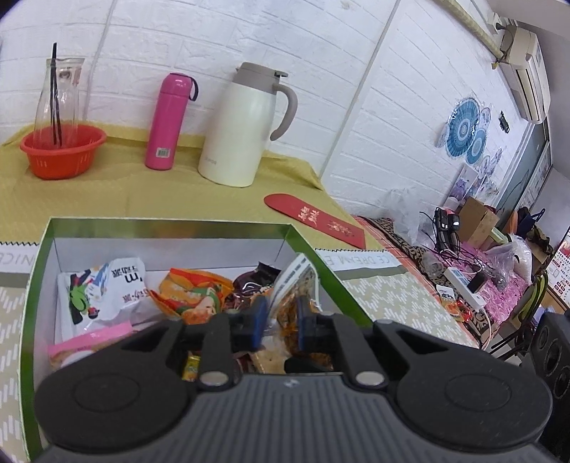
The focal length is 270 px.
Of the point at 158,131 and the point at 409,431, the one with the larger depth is the point at 158,131.
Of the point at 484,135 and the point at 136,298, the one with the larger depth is the point at 484,135.
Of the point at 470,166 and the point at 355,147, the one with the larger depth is the point at 470,166.
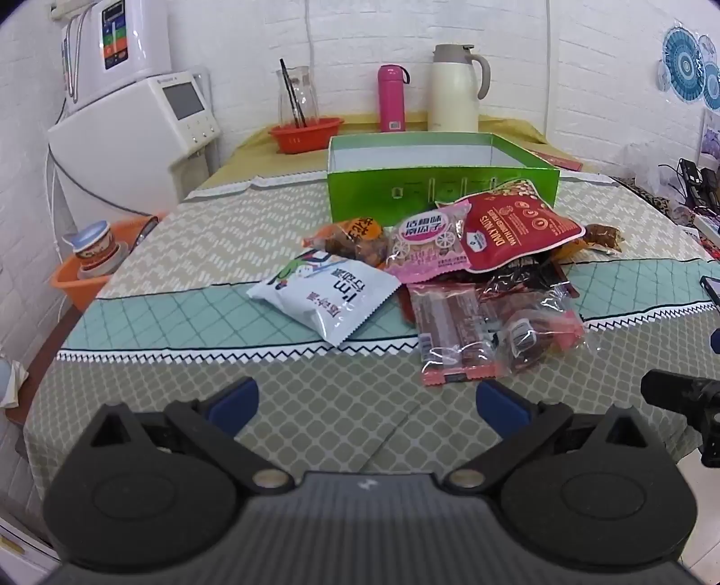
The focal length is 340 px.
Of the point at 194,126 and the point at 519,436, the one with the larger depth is the point at 194,126.
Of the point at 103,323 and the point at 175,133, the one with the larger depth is the point at 175,133.
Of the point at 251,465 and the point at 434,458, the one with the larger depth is the point at 434,458.
